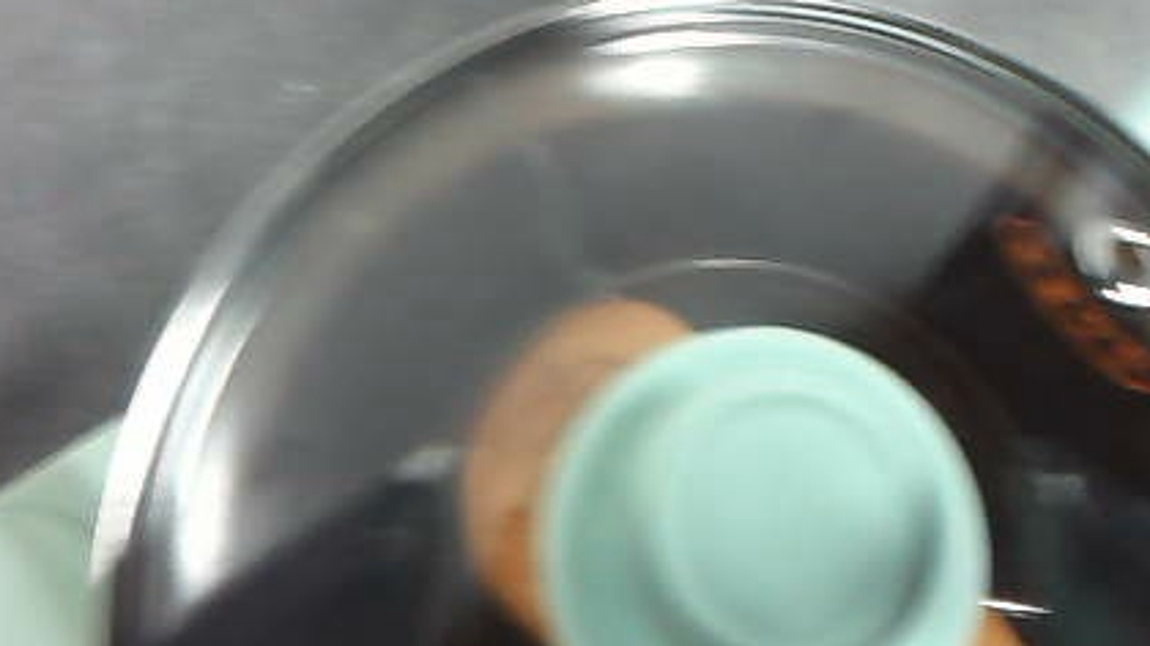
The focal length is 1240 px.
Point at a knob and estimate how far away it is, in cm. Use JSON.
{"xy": [768, 554], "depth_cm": 11.8}
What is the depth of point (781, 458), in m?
0.121
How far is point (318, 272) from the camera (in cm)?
17.7
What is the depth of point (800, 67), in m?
0.192
